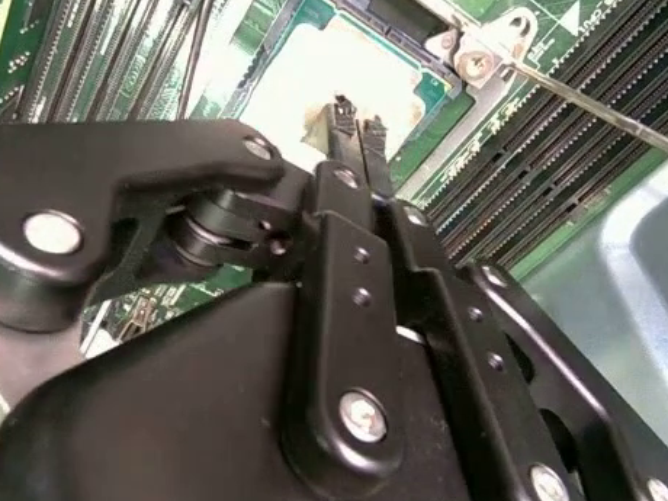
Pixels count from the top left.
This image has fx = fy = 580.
Let me know the depth of the point at (214, 257). Answer in centimeters. Tell me briefly.

The depth is 11.5 cm.

Is the distance from the camera to the thin locking lever near (625, 127) smaller than the distance from the camera to the cpu near (305, 61)? (Y/N)

Y

distance camera the point at (613, 45)
Answer in centimeters. Tell me briefly.

15.1 cm, roughly.

Range to the point at (199, 172)? Answer in centimeters. Tell me briefly.

The camera is 10.2 cm from the point at (199, 172).

closest to cam between the point at (189, 259) and the point at (18, 278)? Tell me briefly.

The point at (18, 278) is in front.

Say whether the point at (356, 434) is located less than 10 cm from the camera that shot this. (Y/N)

Y

From the camera, how far is the point at (39, 275)? Answer in centimeters. Tell me briefly.

The camera is 6.6 cm from the point at (39, 275).

Distance, the thin locking lever near (625, 127) to the cpu near (305, 61)? Answer in centimeters. Tell me briefly.

Best guess: 7.7 cm.

